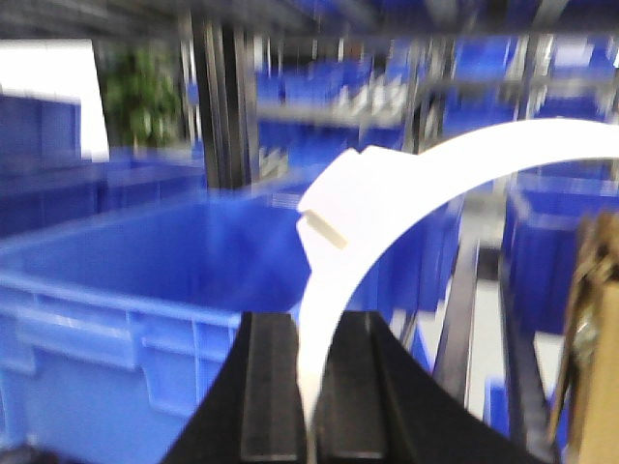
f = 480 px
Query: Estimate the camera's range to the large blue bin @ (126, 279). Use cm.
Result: Its depth is about 59.6 centimeters.
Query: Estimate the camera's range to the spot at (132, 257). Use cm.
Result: Its depth is about 60.9 centimeters.
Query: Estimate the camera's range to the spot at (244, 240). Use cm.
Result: Its depth is about 75.6 centimeters.
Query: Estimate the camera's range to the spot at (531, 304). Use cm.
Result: Its depth is about 66.8 centimeters.
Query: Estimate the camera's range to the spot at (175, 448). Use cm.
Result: Its depth is about 7.2 centimeters.
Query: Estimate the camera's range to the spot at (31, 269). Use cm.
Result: Its depth is about 45.6 centimeters.
